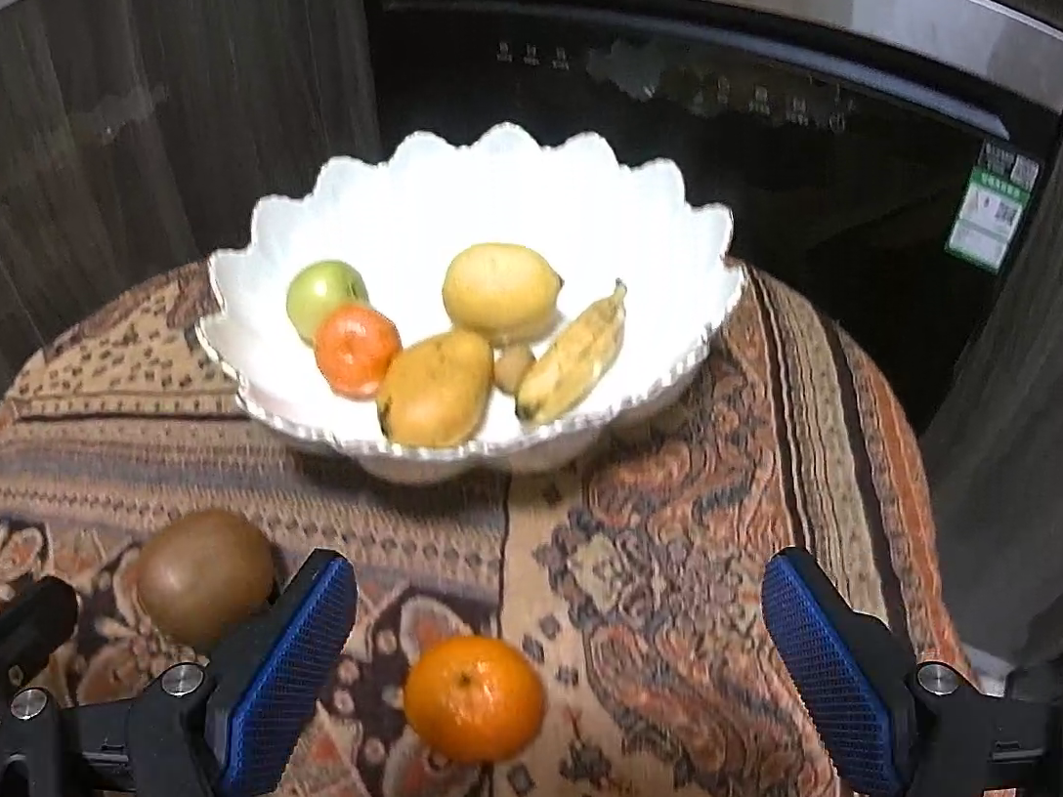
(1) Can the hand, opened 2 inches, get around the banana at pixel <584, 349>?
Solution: yep
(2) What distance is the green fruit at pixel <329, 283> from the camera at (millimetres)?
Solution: around 308 millimetres
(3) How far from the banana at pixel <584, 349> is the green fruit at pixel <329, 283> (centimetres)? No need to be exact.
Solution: around 14 centimetres
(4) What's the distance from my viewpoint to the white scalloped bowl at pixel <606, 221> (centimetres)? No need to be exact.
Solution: around 37 centimetres
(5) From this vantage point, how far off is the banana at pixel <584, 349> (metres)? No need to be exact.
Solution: around 0.29 metres
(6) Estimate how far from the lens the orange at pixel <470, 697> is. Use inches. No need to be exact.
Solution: around 7 inches
